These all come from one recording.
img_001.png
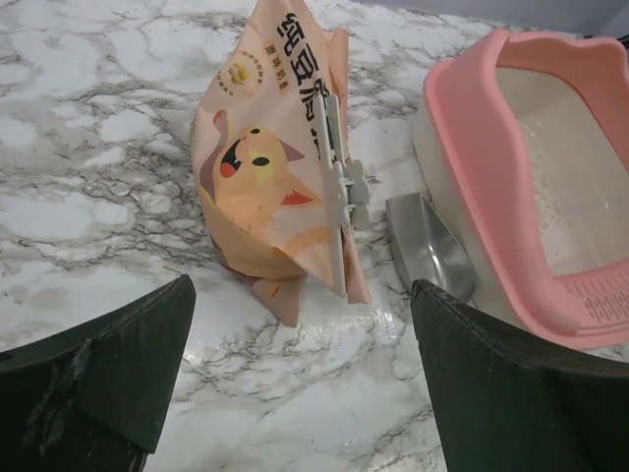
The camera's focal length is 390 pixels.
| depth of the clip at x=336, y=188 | 10.7 inches |
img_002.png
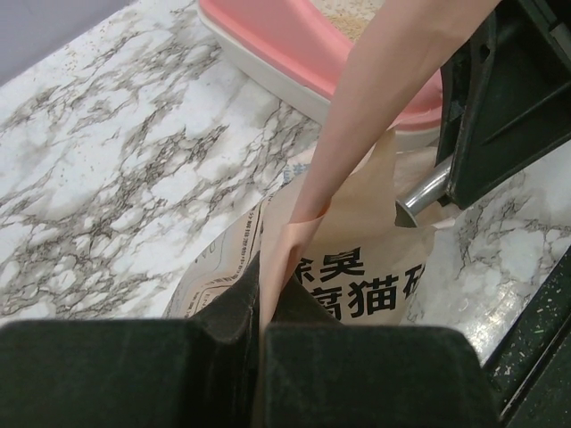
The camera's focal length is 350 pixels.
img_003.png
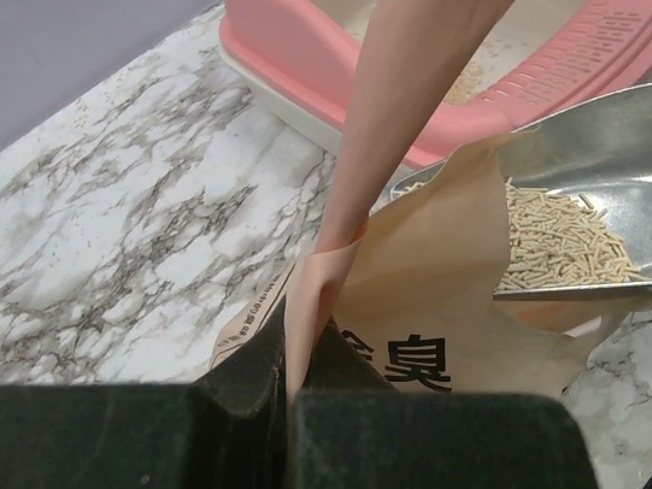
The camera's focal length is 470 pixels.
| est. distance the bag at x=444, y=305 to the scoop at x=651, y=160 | 4.5 inches |
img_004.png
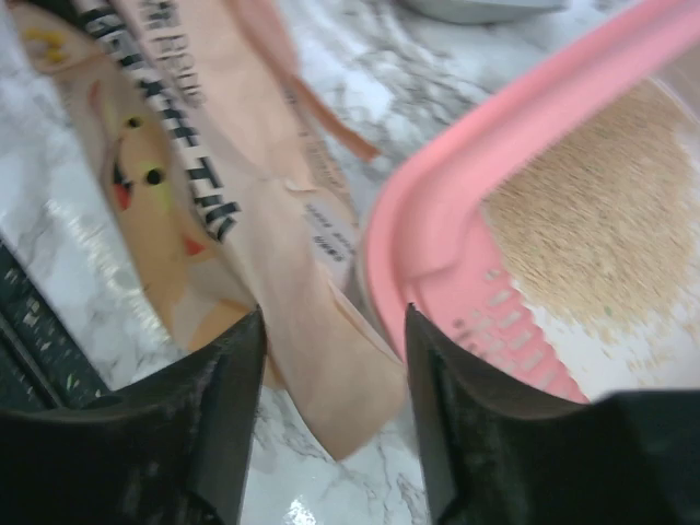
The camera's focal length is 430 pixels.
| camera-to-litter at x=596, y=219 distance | 12.9 inches |
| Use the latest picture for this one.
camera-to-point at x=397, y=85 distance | 12.7 inches |
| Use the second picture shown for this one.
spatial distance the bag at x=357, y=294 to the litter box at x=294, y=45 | 10.7 inches |
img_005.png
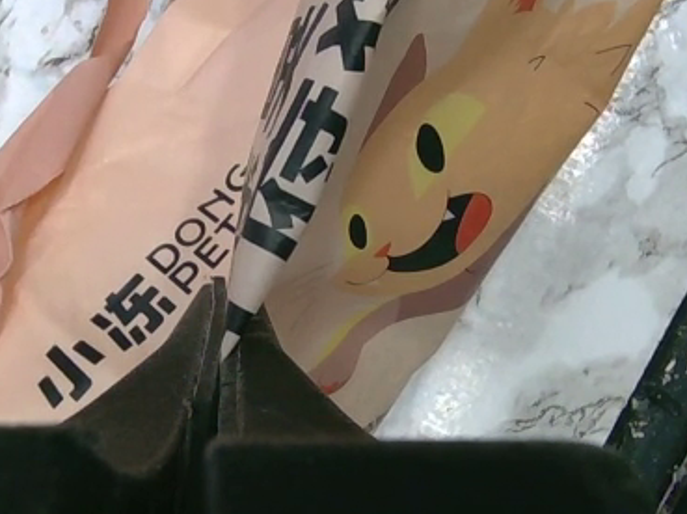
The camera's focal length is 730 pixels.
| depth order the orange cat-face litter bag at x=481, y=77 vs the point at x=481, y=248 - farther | the point at x=481, y=248 |
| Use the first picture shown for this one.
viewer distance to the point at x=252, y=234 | 11.6 inches |
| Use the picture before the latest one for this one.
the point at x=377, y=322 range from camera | 8.4 inches |
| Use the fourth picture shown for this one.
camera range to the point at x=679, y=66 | 13.6 inches |
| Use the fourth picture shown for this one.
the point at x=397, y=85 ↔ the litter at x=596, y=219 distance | 7.2 inches |
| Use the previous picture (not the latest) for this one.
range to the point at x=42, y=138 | 11.0 inches |
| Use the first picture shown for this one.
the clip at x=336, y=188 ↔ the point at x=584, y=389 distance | 8.9 inches |
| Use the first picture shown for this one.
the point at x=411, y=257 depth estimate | 17.3 inches |
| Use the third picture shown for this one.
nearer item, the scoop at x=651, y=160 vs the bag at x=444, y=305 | the bag |
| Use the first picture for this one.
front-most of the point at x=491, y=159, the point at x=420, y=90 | the point at x=491, y=159 |
